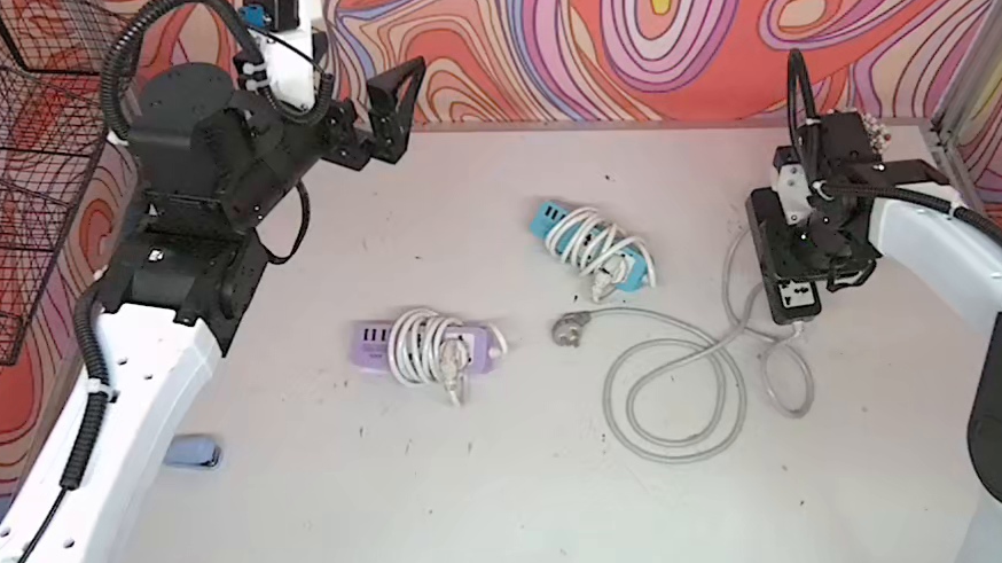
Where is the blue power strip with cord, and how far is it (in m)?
(613, 263), 0.996 m
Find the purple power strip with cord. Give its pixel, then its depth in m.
(425, 348), 0.919 m
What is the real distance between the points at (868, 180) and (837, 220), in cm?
4.8
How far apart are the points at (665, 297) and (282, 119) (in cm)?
59.7
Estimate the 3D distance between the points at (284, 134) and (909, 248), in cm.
48.0
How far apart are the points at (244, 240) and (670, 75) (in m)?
0.805
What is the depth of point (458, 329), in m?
0.950
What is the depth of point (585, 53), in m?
1.173
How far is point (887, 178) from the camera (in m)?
0.709
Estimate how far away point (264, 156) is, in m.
0.581
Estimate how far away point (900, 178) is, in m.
0.695
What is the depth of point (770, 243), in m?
0.872
